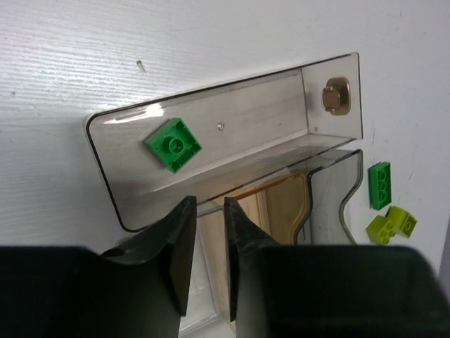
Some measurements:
If I add a logo on one half, which half keeps it off the lime lego at pixel (391, 225), left or right?
Left
Cropping away the upper part of the picture bit by bit, which of the lime lego at pixel (391, 225) or the green lego at pixel (174, 144) is the last to remain?
The lime lego
Would the left-right distance between the green lego at pixel (174, 144) and the lime lego at pixel (391, 225) start shrinking if the green lego at pixel (174, 144) rolled toward the right of the picture?
Yes
